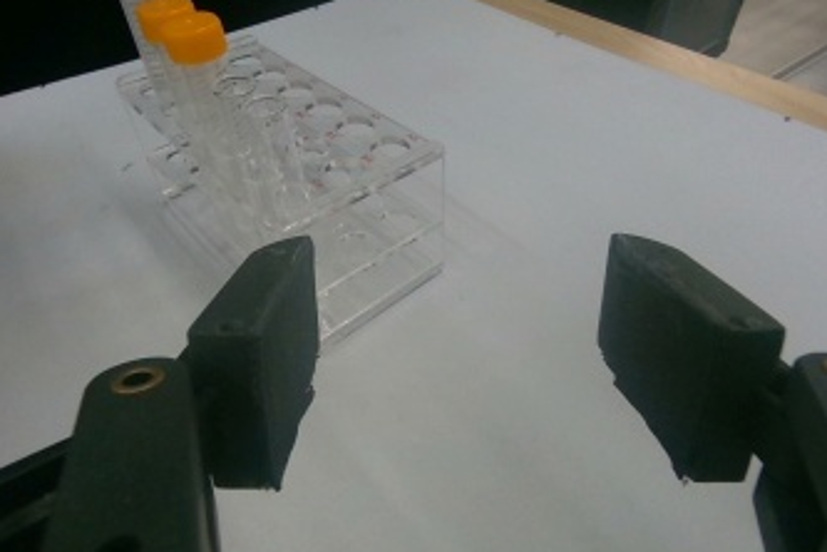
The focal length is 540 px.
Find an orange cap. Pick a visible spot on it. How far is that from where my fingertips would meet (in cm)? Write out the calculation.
Where the fingertips would meet: pixel (464, 312), depth ≈ 11.2 cm
Orange cap: pixel (189, 33), depth ≈ 18.3 cm
Ahead = object depth − fingertip depth = 18.3 − 11.2 = 7.1 cm
Right of the fingertips ≈ -8.8 cm
Down from the fingertips ≈ -9.1 cm
Straight-line distance = √(ahead² + right² + down²) = √(7.1² + (-8.8)² + (-9.1)²) = 14.5 cm
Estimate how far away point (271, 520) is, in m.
0.188
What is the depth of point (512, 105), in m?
0.387
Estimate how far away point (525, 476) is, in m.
0.198
